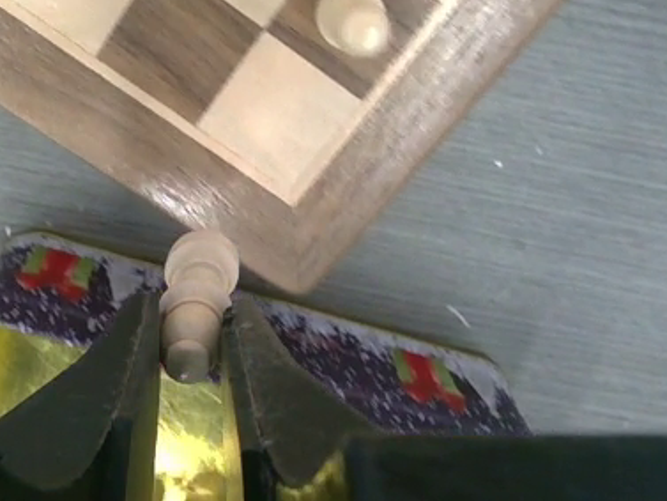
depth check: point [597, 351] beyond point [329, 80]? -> yes
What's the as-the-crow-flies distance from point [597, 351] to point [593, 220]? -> about 47 millimetres
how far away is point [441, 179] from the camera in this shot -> about 235 millimetres
